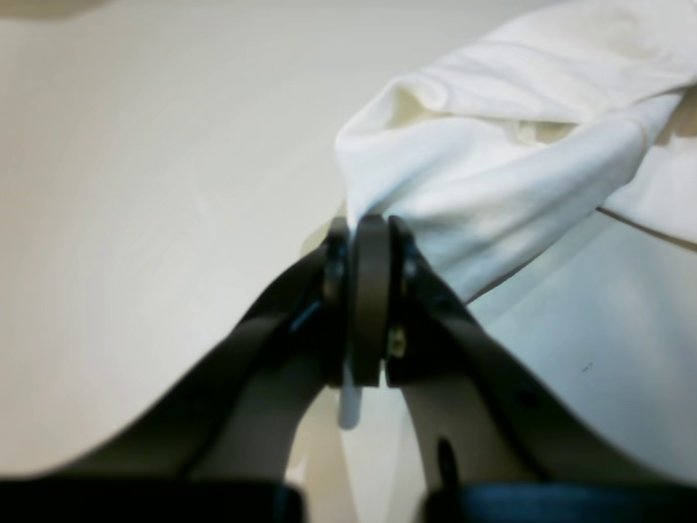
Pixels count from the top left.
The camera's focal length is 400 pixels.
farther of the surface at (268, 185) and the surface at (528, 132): the surface at (268, 185)
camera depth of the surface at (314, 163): 8.5 inches
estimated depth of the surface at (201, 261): 7.9 inches
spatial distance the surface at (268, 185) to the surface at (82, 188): 3.9 inches
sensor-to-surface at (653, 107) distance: 6.8 inches
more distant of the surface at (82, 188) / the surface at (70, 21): the surface at (70, 21)
